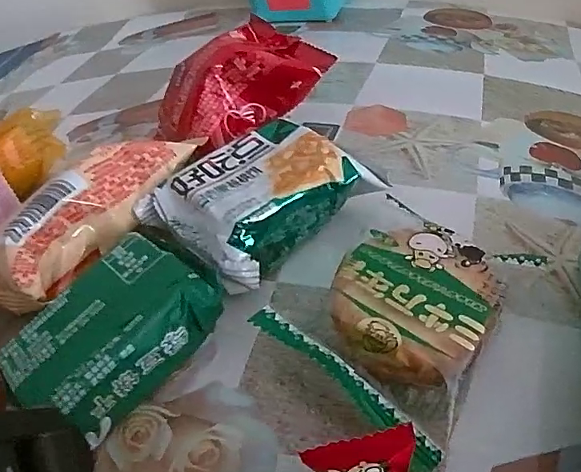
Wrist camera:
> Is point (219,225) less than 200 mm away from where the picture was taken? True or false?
True.
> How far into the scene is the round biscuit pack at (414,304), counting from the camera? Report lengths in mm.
133 mm.
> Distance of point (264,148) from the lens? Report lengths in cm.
18.8 cm.
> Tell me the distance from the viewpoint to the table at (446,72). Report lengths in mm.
Roughly 280 mm from the viewpoint.
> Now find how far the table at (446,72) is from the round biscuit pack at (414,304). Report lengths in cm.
They're about 19.9 cm apart.
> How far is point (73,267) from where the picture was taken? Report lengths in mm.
169 mm from the camera.
